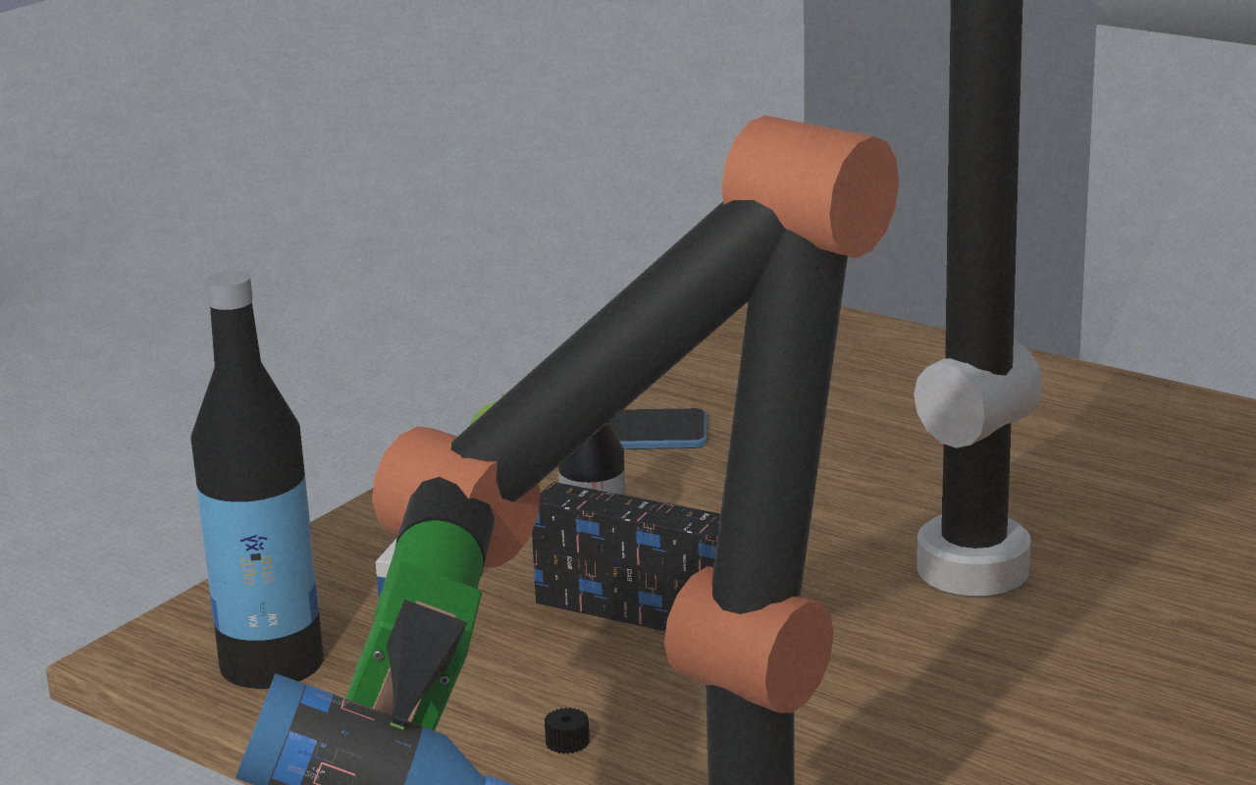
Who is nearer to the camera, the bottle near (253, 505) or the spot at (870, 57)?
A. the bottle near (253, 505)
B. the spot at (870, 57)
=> A.
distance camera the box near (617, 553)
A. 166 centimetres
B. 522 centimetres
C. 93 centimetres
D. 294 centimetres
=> A.
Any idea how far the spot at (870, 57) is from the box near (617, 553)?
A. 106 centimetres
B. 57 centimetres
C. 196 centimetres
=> C.
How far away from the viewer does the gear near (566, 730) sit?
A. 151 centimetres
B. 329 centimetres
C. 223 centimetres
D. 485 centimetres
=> A.
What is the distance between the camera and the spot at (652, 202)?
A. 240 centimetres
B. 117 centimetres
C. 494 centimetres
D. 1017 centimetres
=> C.
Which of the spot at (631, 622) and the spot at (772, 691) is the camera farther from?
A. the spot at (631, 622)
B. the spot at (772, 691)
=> A.
